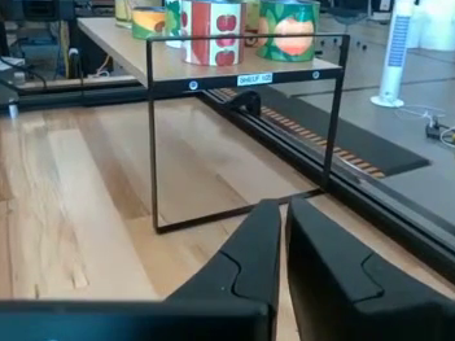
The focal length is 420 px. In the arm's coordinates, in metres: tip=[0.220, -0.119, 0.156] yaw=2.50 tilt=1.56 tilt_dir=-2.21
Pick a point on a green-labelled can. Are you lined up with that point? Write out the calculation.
Green-labelled can: pixel (287, 14)
Spot straight below the gripper: below the picture
Error right in the picture ≈ 0.031 m
Error up in the picture ≈ 0.351 m
Picture right, in the arm's axes = (cos(yaw), sin(yaw)) = (cos(2.50), sin(2.50)) = (-0.801, 0.598)
Picture up, in the arm's axes = (-sin(yaw), cos(yaw)) = (-0.598, -0.801)
Move = error right · picture right + error up · picture up = 0.031 · (-0.801, 0.598) + 0.351 · (-0.598, -0.801) = (-0.235, -0.263) m
New position = tip + move = (0.220, -0.119) + (-0.235, -0.263) = (-0.015, -0.382) m
Distance to move = √((-0.235)² + (-0.263)²) = 0.353 m
Lined up (within 0.02 m)? 0.353 ≥ 0.02, so no
